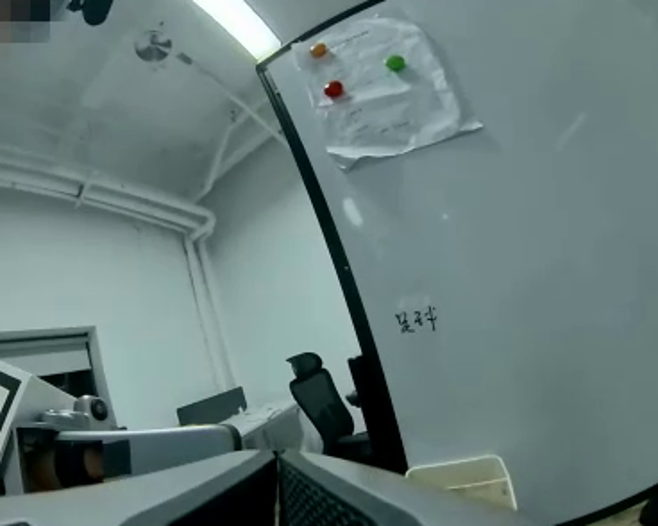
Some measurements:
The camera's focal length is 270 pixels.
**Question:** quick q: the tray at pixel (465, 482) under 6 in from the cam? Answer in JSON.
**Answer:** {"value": false}

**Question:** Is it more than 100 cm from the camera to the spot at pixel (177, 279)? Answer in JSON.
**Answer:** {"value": true}

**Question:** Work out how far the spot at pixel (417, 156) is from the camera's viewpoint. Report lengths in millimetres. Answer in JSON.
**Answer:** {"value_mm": 368}

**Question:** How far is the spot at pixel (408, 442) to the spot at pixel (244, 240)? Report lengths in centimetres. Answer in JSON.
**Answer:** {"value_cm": 275}

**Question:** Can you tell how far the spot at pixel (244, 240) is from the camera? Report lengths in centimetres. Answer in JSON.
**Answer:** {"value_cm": 282}

